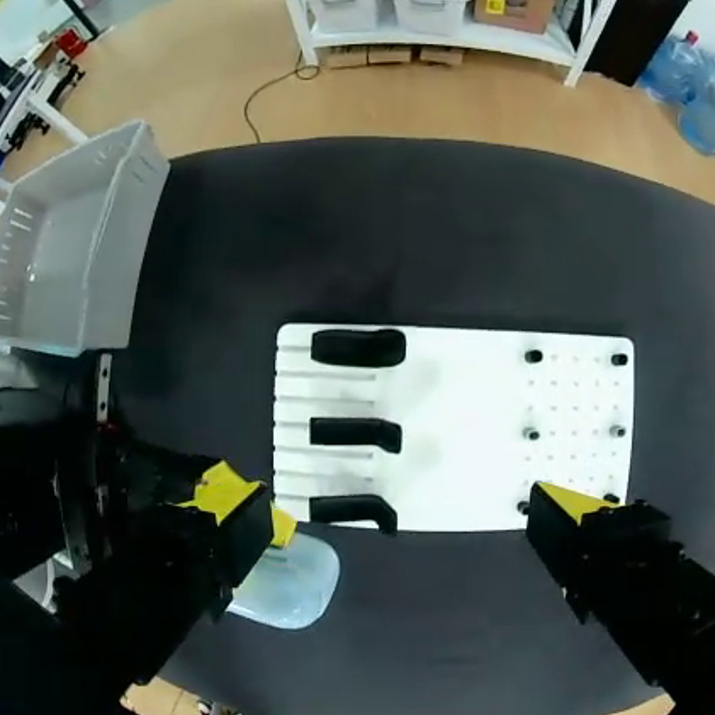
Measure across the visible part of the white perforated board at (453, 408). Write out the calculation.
Physical span: about 15.6 cm
Edge pixels: (448, 530), (457, 329)
Span in the image = sqrt((457 - 448)^2 + (530 - 329)^2) = 201 px
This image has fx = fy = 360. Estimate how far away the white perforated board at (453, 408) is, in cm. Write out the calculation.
Distance = focal length * physical span / span in the image = 360 * 15.6 / 201 = 27.9 cm
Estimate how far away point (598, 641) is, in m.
0.25
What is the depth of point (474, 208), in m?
0.29
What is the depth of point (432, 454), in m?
0.26
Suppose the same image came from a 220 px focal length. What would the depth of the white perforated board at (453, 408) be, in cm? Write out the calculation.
Distance = focal length * physical span / span in the image = 220 * 15.6 / 201 = 17.1 cm
